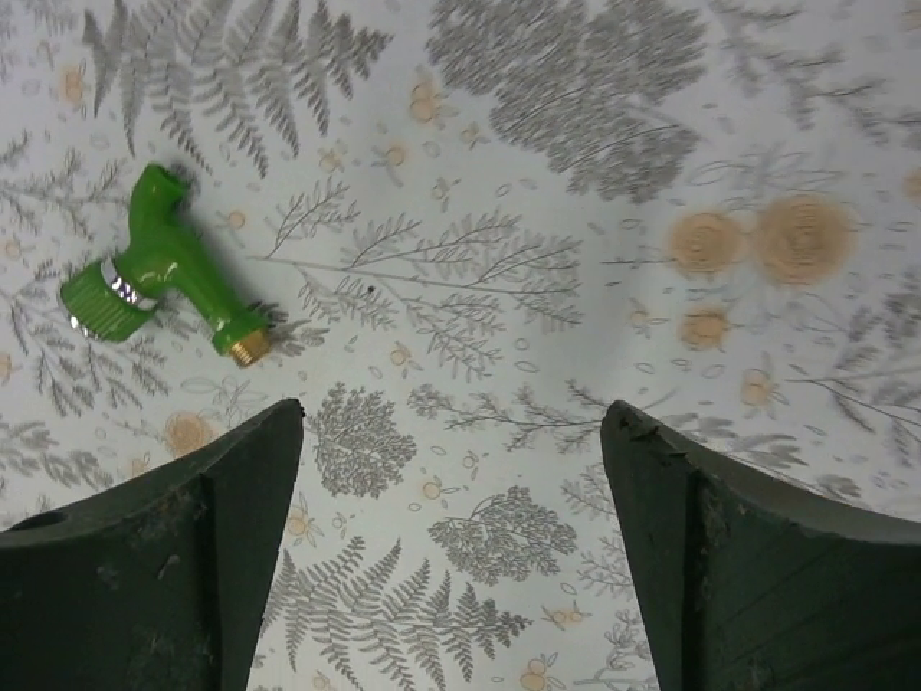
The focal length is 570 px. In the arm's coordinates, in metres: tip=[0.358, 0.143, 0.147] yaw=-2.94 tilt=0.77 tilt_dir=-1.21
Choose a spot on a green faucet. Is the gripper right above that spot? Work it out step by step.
Green faucet: at (112, 295)
Where the gripper would land: (491, 350)
Gap right in the image ~ -0.176 m
Gap up in the image ~ 0.028 m
Image right, in the arm's axes = (cos(yaw), sin(yaw)) = (cos(-2.94), sin(-2.94)) = (-0.980, -0.200)
Image up, in the arm's axes = (-sin(yaw), cos(yaw)) = (0.200, -0.980)
Move = gap right * image right + gap up * image up = -0.176 * (-0.980, -0.200) + 0.028 * (0.200, -0.980) = (0.178, 0.008) m
Goal = tip + move = (0.358, 0.143) + (0.178, 0.008) = (0.536, 0.151) m
Distance to move = sqrt(0.178**2 + 0.008**2) = 0.178 m
Lined up (within 0.02 m)? 0.178 >= 0.02, so no
